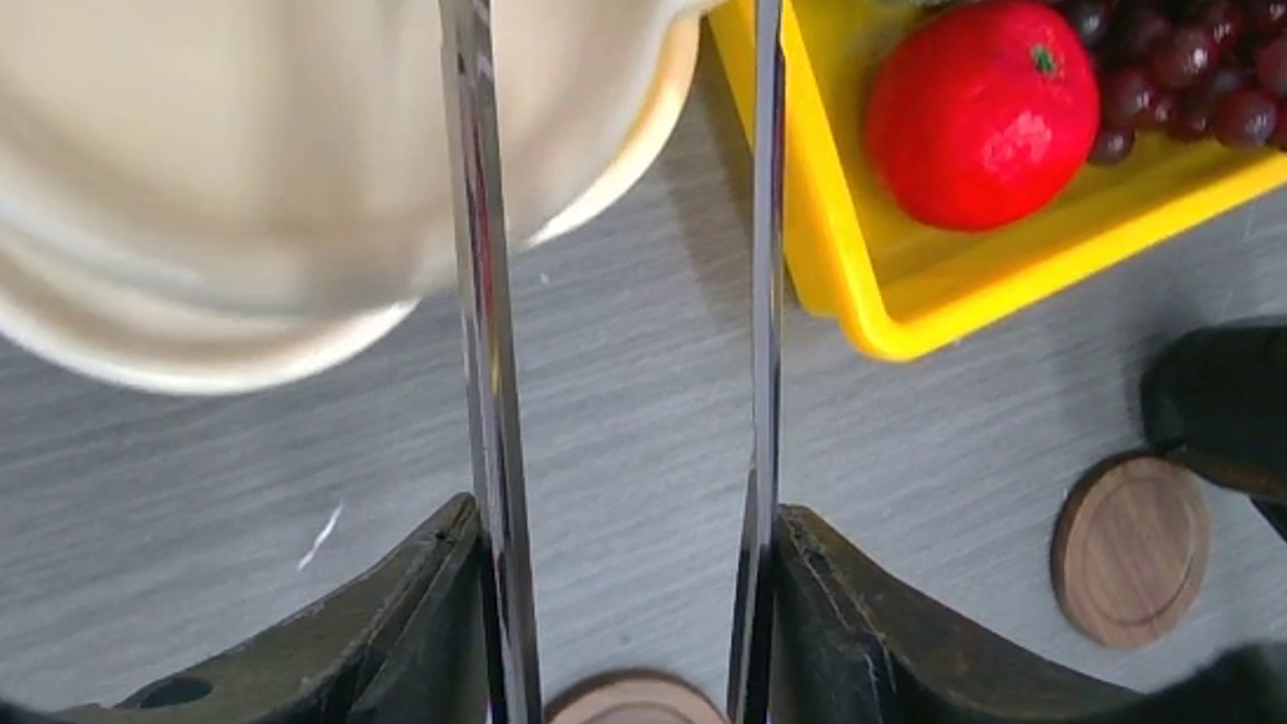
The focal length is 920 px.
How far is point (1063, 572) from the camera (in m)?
0.401
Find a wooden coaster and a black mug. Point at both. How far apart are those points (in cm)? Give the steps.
Wooden coaster: pixel (1133, 521), depth ≈ 41.2 cm
Black mug: pixel (1278, 408), depth ≈ 34.9 cm
Difference across the image ≈ 5.6 cm
Depth difference = 41.2 - 34.9 = 6.3 cm
Distance = sqrt(difference across the image^2 + depth difference^2) = sqrt(5.6^2 + 6.3^2) = 8.4 cm
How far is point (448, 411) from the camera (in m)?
0.309
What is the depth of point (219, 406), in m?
0.284
